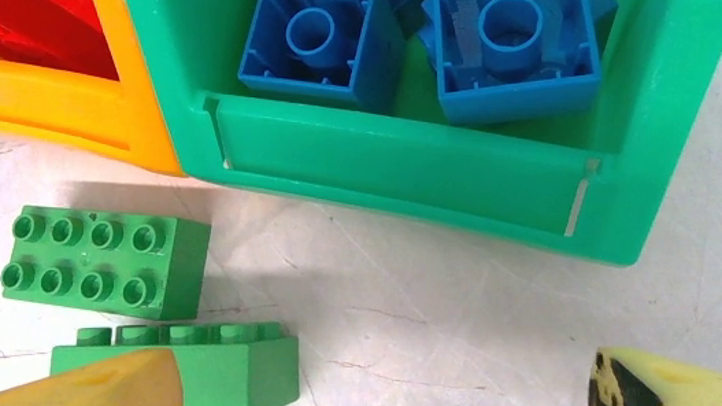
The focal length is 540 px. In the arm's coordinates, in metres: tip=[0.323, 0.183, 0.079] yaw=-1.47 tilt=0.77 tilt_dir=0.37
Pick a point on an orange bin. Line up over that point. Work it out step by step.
Orange bin: at (106, 117)
Going straight down, the gripper lands at: (442, 355)
Offset right in the picture: about -0.089 m
Offset up in the picture: about 0.066 m
Picture right, in the arm's axes = (cos(yaw), sin(yaw)) = (cos(-1.47), sin(-1.47)) = (0.101, -0.995)
Picture up, in the arm's axes = (-sin(yaw), cos(yaw)) = (0.995, 0.101)
Move = offset right * picture right + offset up * picture up = -0.089 * (0.101, -0.995) + 0.066 * (0.995, 0.101) = (0.057, 0.095) m
Target = tip + move = (0.323, 0.183) + (0.057, 0.095) = (0.380, 0.278) m
Distance to move = sqrt(0.057^2 + 0.095^2) = 0.111 m
Lined up already (within 0.02 m)? 0.111 >= 0.02, so no
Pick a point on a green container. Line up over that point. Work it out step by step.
Green container: at (576, 184)
Going straight down, the gripper lands at: (442, 355)
Offset right in the picture: about 0.037 m
Offset up in the picture: about 0.037 m
Picture right, in the arm's axes = (cos(yaw), sin(yaw)) = (cos(-1.47), sin(-1.47)) = (0.101, -0.995)
Picture up, in the arm's axes = (-sin(yaw), cos(yaw)) = (0.995, 0.101)
Move = offset right * picture right + offset up * picture up = 0.037 * (0.101, -0.995) + 0.037 * (0.995, 0.101) = (0.041, -0.033) m
Target = tip + move = (0.323, 0.183) + (0.041, -0.033) = (0.364, 0.150) m
Distance to move = sqrt(0.041^2 + (-0.033)^2) = 0.053 m
Lined up already (within 0.02 m)? 0.053 >= 0.02, so no
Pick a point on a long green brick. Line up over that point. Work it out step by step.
Long green brick: at (137, 266)
Going straight down, the gripper lands at: (442, 355)
Offset right in the picture: about -0.092 m
Offset up in the picture: about 0.026 m
Picture right, in the arm's axes = (cos(yaw), sin(yaw)) = (cos(-1.47), sin(-1.47)) = (0.101, -0.995)
Picture up, in the arm's axes = (-sin(yaw), cos(yaw)) = (0.995, 0.101)
Move = offset right * picture right + offset up * picture up = -0.092 * (0.101, -0.995) + 0.026 * (0.995, 0.101) = (0.017, 0.094) m
Target = tip + move = (0.323, 0.183) + (0.017, 0.094) = (0.340, 0.277) m
Distance to move = sqrt(0.017^2 + 0.094^2) = 0.096 m
Lined up already (within 0.02 m)? 0.096 >= 0.02, so no
